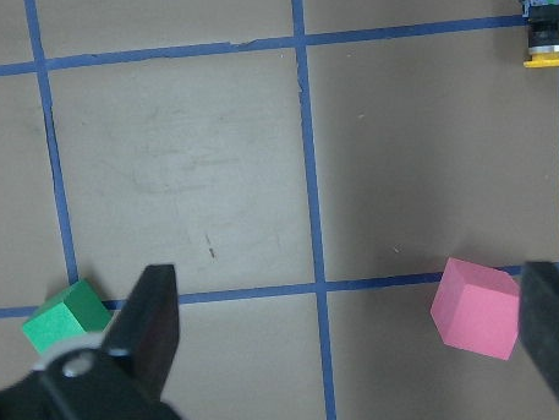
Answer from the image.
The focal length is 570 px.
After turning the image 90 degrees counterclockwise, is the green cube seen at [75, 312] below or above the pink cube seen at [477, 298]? Below
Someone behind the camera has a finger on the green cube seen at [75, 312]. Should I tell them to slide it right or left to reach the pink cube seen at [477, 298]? Right
